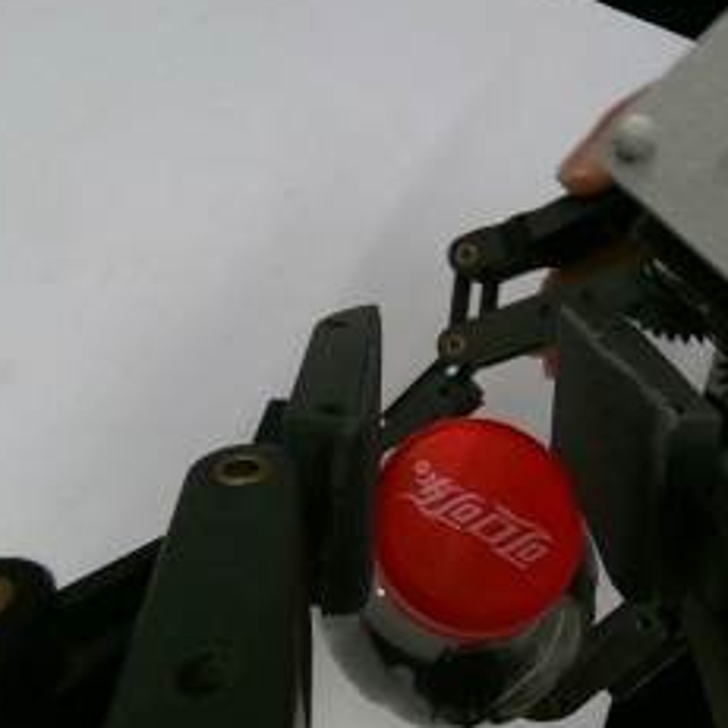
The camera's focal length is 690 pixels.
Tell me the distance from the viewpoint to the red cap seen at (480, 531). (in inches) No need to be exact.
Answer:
Roughly 4 inches.
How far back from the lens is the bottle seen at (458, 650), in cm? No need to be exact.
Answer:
Maybe 9 centimetres.
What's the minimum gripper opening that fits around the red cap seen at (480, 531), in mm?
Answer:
Roughly 27 millimetres.
